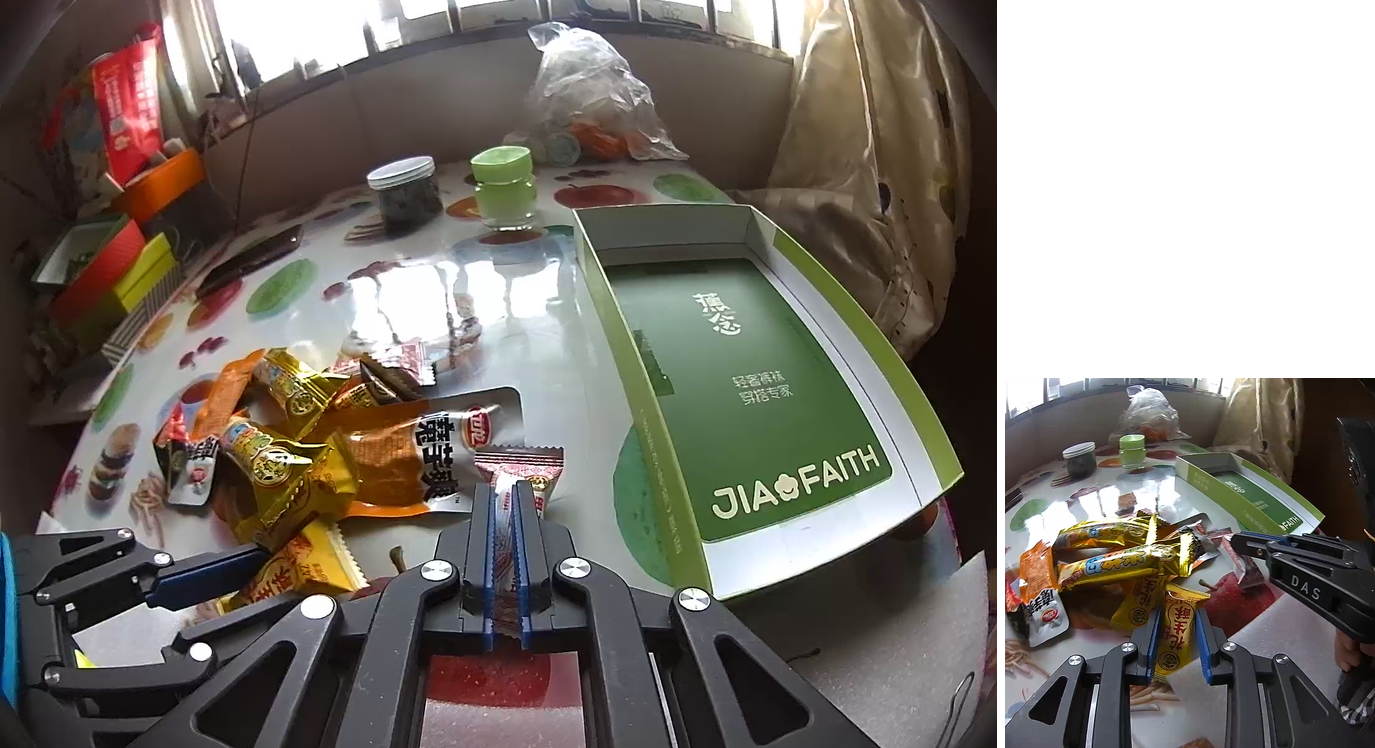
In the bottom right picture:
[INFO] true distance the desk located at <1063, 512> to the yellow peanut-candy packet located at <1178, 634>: 23.2 centimeters
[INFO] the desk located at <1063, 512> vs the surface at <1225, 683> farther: the desk located at <1063, 512>
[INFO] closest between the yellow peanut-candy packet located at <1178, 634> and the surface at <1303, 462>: the yellow peanut-candy packet located at <1178, 634>
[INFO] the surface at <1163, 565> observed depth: 11.4 centimeters
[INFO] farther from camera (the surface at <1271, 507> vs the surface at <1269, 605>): the surface at <1271, 507>
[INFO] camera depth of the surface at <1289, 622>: 14.4 centimeters
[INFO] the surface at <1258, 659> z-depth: 7.2 centimeters
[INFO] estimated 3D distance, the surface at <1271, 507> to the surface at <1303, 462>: 62.3 centimeters
